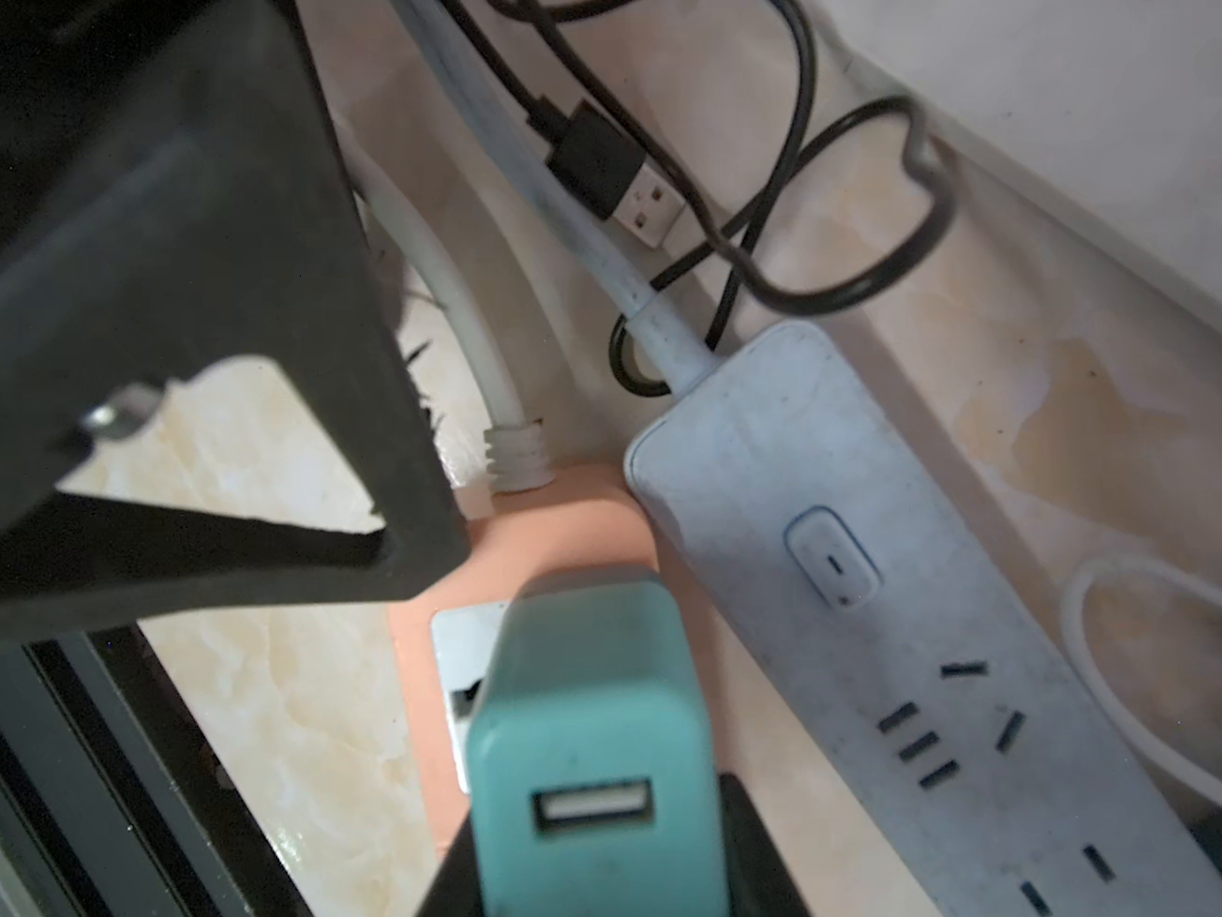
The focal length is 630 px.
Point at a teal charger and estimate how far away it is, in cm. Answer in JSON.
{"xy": [588, 741], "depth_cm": 6.8}
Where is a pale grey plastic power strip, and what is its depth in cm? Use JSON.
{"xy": [937, 698], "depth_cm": 11.7}
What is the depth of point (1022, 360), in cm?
13.3
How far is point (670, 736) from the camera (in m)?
0.068
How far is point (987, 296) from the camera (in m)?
0.132
